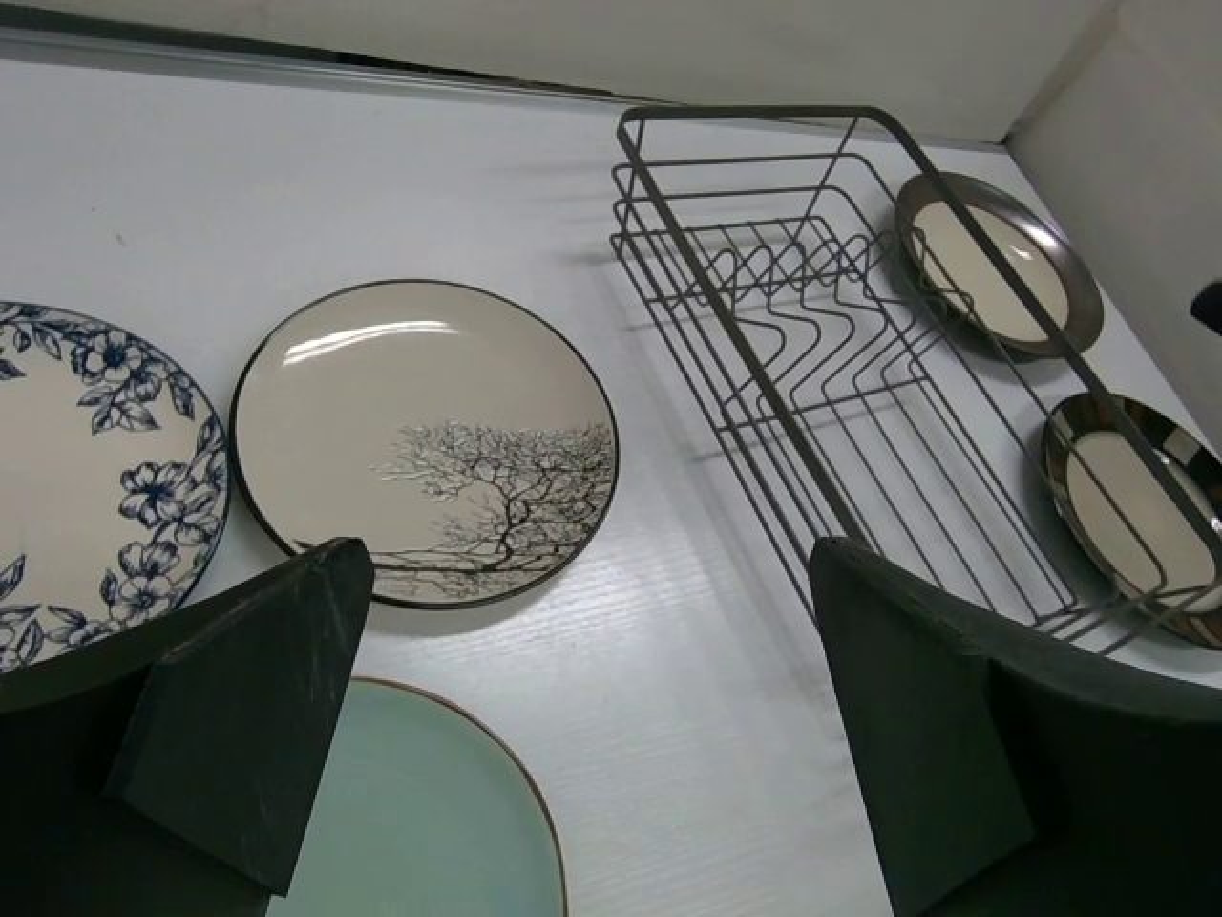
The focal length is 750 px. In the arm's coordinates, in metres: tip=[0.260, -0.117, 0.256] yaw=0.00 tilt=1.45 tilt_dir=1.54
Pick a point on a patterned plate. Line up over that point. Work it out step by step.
Patterned plate: at (86, 478)
Going straight down, the gripper lands at: (451, 764)
Error right in the picture ~ -0.189 m
Error up in the picture ~ 0.121 m
Picture right, in the arm's axes = (cos(yaw), sin(yaw)) = (cos(0.00), sin(0.00)) = (1.000, 0.000)
Picture up, in the arm's axes = (-sin(yaw), cos(yaw)) = (0.000, 1.000)
Move = error right * picture right + error up * picture up = -0.189 * (1.000, 0.000) + 0.121 * (0.000, 1.000) = (-0.189, 0.121) m
New position = tip + move = (0.260, -0.117) + (-0.189, 0.121) = (0.071, 0.004) m
Length of the move = sqrt((-0.189)**2 + 0.121**2) = 0.224 m
Lined up before moving (within 0.02 m)? 0.224 >= 0.02, so no
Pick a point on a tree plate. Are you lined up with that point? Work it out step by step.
Tree plate: at (430, 440)
Going straight down, the gripper lands at: (451, 764)
Error right in the picture ~ -0.031 m
Error up in the picture ~ 0.177 m
Picture right, in the arm's axes = (cos(yaw), sin(yaw)) = (cos(0.00), sin(0.00)) = (1.000, 0.000)
Picture up, in the arm's axes = (-sin(yaw), cos(yaw)) = (0.000, 1.000)
Move = error right * picture right + error up * picture up = -0.031 * (1.000, 0.000) + 0.177 * (0.000, 1.000) = (-0.031, 0.177) m
New position = tip + move = (0.260, -0.117) + (-0.031, 0.177) = (0.229, 0.060) m
Length of the move = sqrt((-0.031)**2 + 0.177**2) = 0.180 m
Lined up (within 0.02 m)? 0.180 >= 0.02, so no
